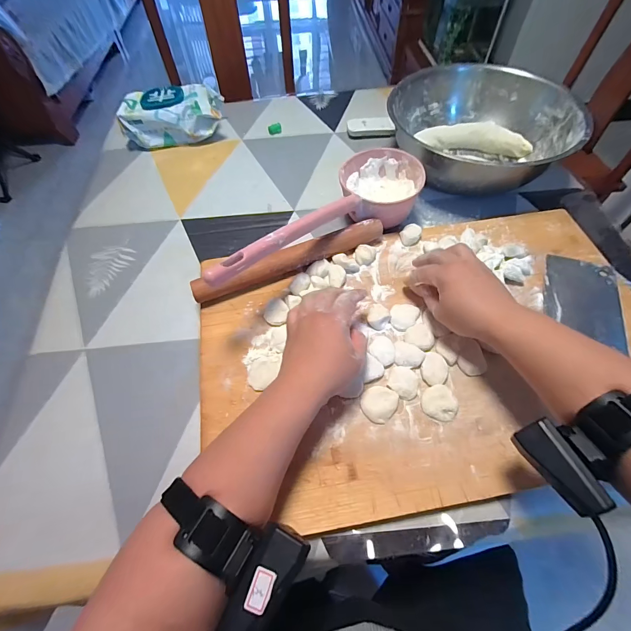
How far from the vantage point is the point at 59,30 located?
1.908 m

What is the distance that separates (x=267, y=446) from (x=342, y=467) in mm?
103

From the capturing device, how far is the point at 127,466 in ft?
1.189

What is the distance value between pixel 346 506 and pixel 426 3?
107.02 inches

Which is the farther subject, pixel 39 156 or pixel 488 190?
pixel 39 156

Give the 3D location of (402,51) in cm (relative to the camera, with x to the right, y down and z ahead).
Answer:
(56.6, -172.4, 218.1)

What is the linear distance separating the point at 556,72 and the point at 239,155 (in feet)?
6.647

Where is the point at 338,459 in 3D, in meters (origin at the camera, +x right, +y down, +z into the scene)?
(0.024, 0.146, 0.340)

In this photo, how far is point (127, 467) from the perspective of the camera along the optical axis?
36.2 centimetres

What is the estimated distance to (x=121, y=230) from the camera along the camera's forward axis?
53.9 centimetres

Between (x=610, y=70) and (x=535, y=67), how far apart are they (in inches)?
36.94

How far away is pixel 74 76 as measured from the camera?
6.836 ft

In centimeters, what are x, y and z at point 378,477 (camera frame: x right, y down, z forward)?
(6.3, 16.1, 33.2)

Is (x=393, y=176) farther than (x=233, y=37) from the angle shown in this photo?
No

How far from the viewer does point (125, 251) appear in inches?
20.58

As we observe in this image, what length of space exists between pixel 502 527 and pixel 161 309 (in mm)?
477

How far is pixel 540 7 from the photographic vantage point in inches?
64.30

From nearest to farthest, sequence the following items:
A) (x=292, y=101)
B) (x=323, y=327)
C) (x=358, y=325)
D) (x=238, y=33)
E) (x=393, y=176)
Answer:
1. (x=323, y=327)
2. (x=358, y=325)
3. (x=393, y=176)
4. (x=292, y=101)
5. (x=238, y=33)

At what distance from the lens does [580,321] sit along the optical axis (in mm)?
414

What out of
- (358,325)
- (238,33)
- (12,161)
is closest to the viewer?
(358,325)

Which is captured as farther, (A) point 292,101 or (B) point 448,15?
(B) point 448,15

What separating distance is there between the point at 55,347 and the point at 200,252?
22.5 centimetres

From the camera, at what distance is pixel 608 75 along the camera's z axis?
1067 millimetres
